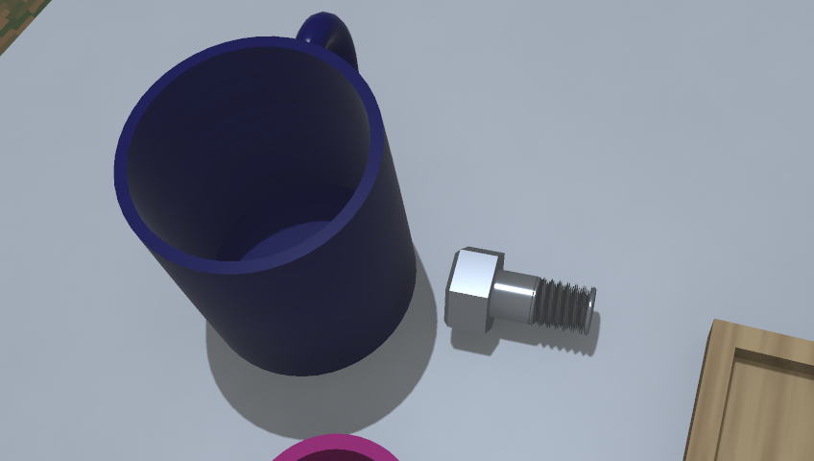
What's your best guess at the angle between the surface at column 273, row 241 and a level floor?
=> 0 degrees
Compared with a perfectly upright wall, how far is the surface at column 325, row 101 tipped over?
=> 0 degrees
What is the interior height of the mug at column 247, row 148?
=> 0.079m
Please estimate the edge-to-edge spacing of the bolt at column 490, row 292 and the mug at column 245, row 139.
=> 0.014m
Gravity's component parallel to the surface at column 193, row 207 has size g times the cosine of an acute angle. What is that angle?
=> 1 degree
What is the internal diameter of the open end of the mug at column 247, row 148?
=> 0.068m
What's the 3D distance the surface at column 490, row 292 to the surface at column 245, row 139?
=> 0.093m
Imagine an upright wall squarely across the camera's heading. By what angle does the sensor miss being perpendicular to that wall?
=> 28 degrees
